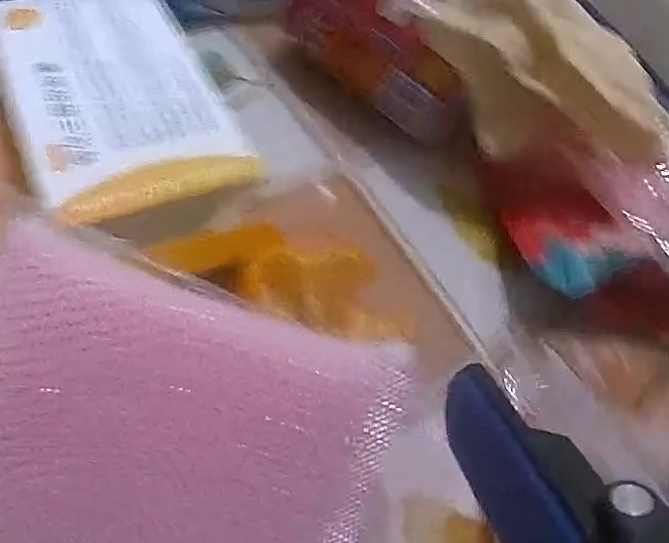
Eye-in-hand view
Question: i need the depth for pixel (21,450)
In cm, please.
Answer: 11.8 cm.

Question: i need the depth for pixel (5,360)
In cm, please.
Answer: 11.9 cm.

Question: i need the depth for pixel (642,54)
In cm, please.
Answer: 142.5 cm.

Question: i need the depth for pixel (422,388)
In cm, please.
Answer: 21.4 cm.

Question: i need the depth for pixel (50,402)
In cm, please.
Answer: 12.0 cm.

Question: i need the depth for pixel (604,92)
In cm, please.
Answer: 21.4 cm.

